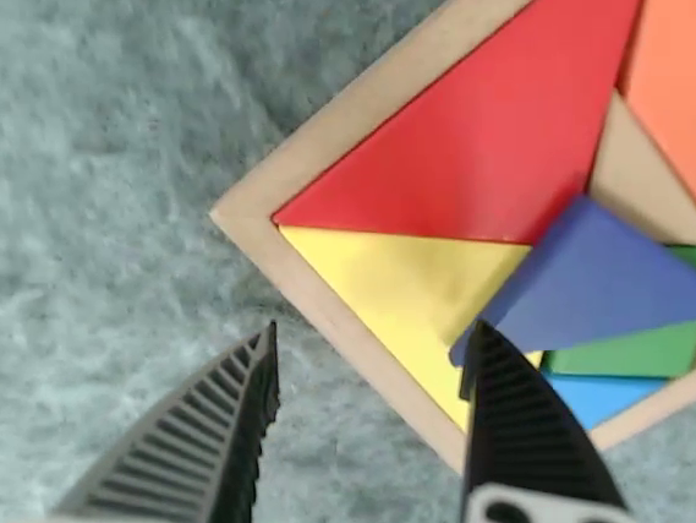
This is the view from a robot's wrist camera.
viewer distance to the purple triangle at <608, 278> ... 123 millimetres.
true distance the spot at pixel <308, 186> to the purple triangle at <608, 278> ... 67 millimetres.
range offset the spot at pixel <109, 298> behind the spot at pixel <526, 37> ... 23 millimetres.
